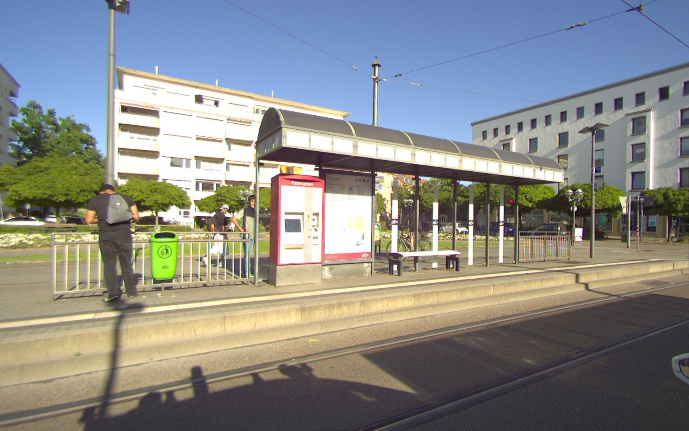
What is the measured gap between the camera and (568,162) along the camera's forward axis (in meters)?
47.1

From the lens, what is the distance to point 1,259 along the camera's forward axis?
10.4 m

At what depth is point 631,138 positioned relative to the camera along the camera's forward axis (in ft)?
135

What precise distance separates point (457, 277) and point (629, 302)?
321 cm

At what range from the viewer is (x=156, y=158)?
1744 inches

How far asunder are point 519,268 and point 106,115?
887 cm

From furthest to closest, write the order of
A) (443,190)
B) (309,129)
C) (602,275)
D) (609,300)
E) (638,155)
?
(443,190)
(638,155)
(602,275)
(609,300)
(309,129)

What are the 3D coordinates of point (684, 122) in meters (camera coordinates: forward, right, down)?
(37.30, 35.67, -9.70)

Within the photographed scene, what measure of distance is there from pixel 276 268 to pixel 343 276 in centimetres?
167

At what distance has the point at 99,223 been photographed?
15.9ft

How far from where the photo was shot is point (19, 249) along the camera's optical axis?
12946mm

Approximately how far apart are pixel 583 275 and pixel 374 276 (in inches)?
211

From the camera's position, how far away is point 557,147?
4846cm

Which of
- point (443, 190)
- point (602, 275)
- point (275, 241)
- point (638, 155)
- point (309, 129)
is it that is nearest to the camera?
point (309, 129)

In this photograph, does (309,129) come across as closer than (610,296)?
Yes

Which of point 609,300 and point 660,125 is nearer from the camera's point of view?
point 609,300

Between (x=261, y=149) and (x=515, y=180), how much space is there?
7816 millimetres

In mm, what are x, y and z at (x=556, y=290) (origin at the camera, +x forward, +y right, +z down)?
(7631, 4512, 1490)

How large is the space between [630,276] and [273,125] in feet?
32.8

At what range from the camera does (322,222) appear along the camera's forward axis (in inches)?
275

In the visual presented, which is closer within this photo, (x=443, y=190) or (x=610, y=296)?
(x=610, y=296)

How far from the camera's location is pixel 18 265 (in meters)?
9.53

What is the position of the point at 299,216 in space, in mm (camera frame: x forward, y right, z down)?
(6467, -868, -21)
